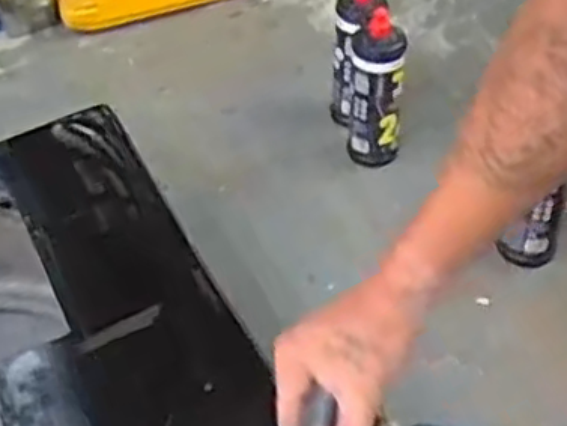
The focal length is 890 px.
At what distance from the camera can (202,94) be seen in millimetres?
1558

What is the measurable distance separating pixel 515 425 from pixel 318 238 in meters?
0.46

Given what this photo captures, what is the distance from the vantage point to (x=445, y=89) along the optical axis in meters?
1.62

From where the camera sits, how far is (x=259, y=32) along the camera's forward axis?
172.2 centimetres

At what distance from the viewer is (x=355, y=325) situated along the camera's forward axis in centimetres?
54.1

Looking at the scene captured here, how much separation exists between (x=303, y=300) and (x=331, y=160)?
0.26 meters

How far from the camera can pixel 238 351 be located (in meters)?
0.94

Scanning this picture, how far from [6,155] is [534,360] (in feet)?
2.94

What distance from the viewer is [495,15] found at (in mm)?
1760

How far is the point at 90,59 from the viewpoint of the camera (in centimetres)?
167.2

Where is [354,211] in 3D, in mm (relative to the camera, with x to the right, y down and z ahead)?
(108, -3, 1371)

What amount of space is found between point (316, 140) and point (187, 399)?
0.70 metres

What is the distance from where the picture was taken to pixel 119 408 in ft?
2.84

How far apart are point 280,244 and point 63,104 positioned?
1.802 feet

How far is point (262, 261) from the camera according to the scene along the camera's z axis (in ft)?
4.21

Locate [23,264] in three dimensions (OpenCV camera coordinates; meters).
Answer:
(-0.373, 0.073, 1.267)

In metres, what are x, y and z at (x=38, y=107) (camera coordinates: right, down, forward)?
(-0.450, -0.193, 1.605)

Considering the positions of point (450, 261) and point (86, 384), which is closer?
point (450, 261)

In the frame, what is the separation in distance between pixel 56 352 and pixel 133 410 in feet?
0.34
